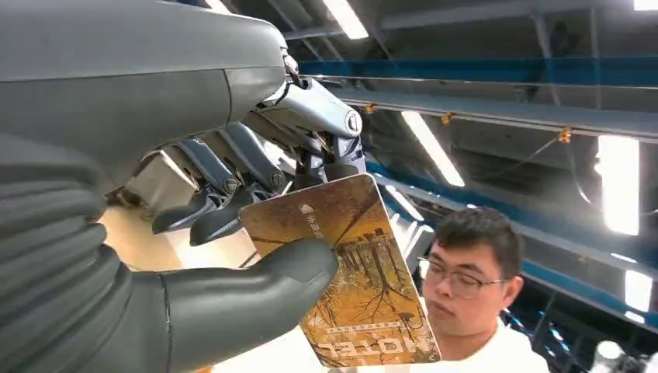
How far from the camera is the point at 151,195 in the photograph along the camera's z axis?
134.3 centimetres
